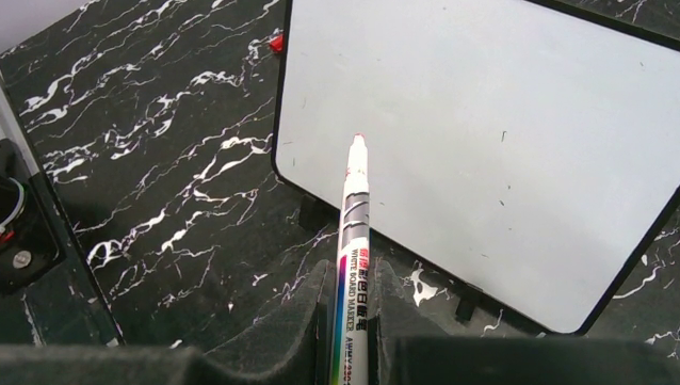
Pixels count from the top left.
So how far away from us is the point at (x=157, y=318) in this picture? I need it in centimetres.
~43.3 cm

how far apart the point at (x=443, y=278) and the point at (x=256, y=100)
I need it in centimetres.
~28.8 cm

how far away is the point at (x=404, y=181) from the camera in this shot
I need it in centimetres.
~34.2 cm

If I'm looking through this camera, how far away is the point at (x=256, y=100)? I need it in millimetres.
~527 mm

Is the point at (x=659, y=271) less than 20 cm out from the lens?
no

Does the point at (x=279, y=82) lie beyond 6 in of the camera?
yes

